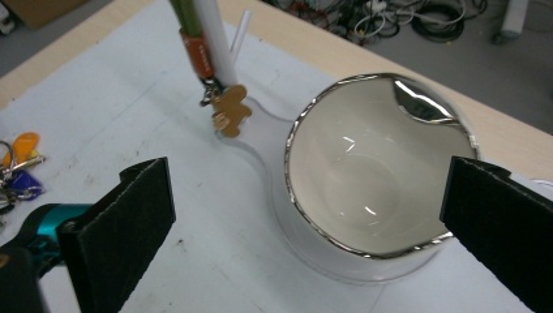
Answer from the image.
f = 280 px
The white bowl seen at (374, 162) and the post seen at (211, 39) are 0.170 meters apart.
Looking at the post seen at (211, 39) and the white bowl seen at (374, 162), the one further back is the white bowl.
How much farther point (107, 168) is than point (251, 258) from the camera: 0.053 meters.
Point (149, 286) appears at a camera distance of 0.250 meters.
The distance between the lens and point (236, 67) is 0.359 meters.
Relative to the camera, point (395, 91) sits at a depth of 0.189 meters.
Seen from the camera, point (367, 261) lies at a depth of 0.234 meters.
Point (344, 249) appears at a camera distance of 0.186 meters.
